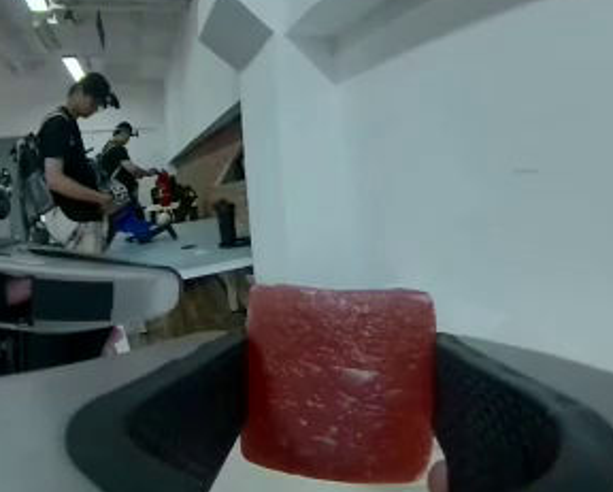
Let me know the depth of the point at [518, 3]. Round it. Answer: 36cm
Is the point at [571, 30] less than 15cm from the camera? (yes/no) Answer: no
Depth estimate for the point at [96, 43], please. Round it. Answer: 324cm
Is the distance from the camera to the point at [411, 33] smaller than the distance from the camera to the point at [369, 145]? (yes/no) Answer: yes
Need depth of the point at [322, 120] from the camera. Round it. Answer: 90cm
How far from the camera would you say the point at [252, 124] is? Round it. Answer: 107cm
